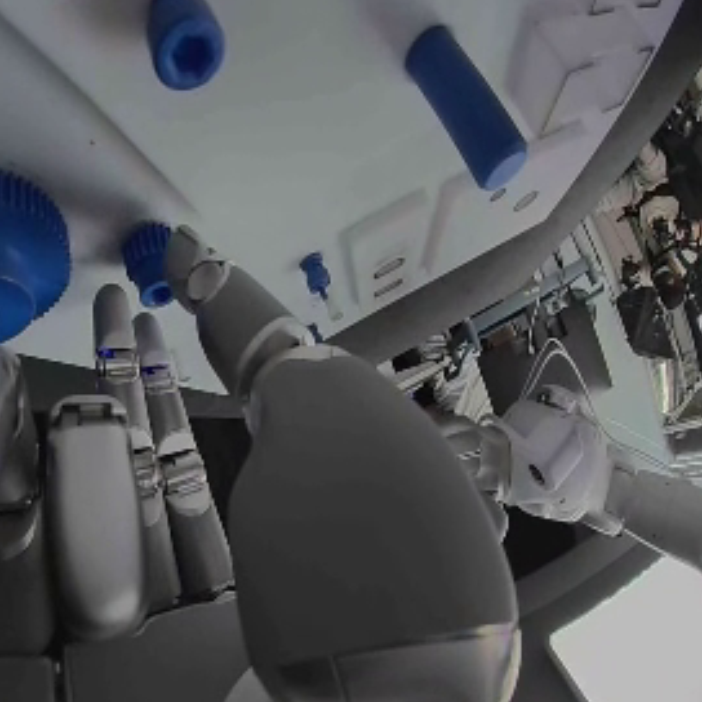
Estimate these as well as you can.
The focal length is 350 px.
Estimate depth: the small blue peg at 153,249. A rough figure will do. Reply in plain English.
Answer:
That's 11 cm.
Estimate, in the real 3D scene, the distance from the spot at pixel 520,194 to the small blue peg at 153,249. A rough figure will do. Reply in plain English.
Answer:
The distance is about 24 cm.
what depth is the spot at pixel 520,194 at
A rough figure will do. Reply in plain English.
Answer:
The spot at pixel 520,194 sits about 24 cm away.
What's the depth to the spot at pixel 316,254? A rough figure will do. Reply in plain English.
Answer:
19 cm, roughly.
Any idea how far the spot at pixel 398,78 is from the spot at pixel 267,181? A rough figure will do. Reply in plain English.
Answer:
Roughly 6 cm.
